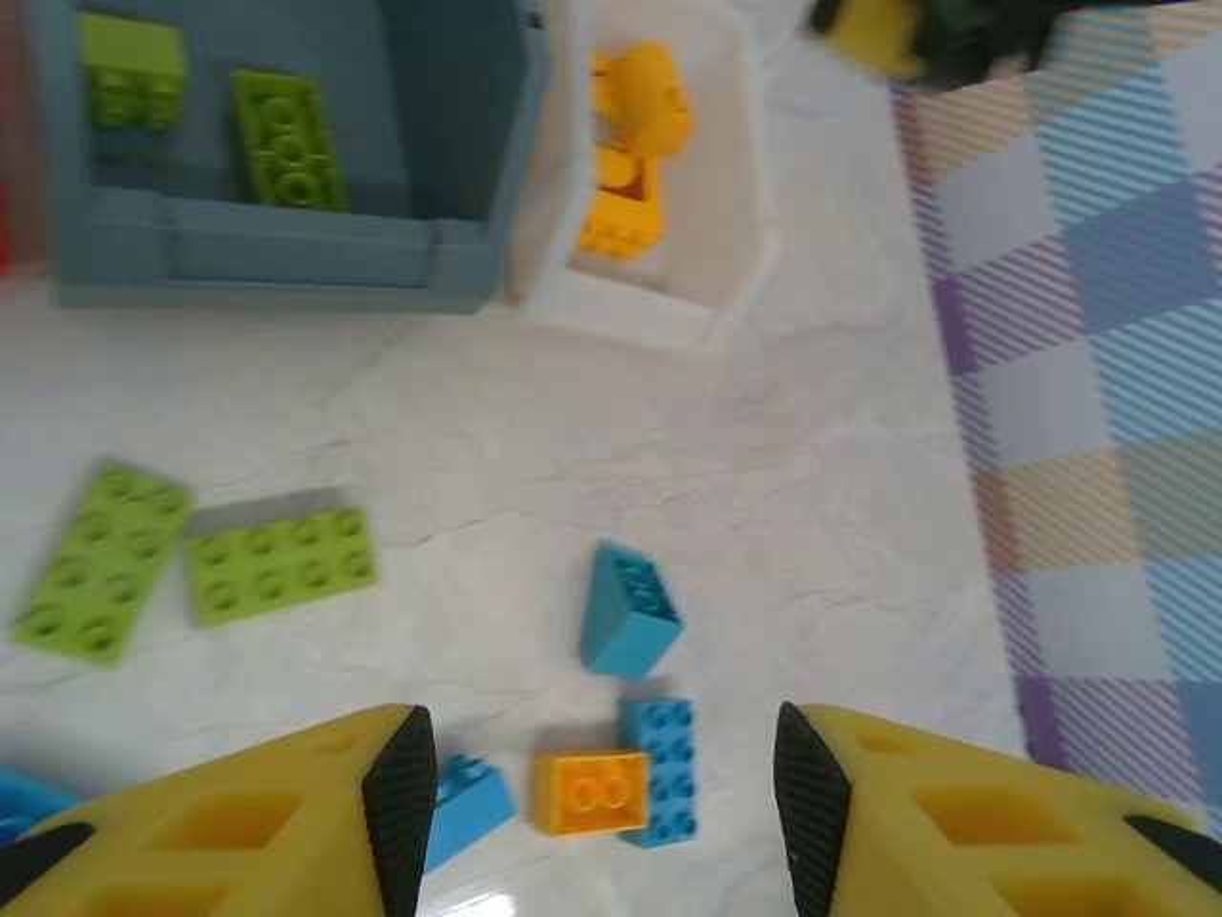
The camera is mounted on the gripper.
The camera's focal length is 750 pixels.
<question>Suppose the camera were aimed squarely at the green brick near 104,572. Which way, right or left, should it pan to center the blue brick near 634,625?</question>
<answer>right</answer>
<question>To tow the green brick near 104,572 closer to the centre of the photo, which side of it should the rope be tied to, right or left?</question>
<answer>right</answer>
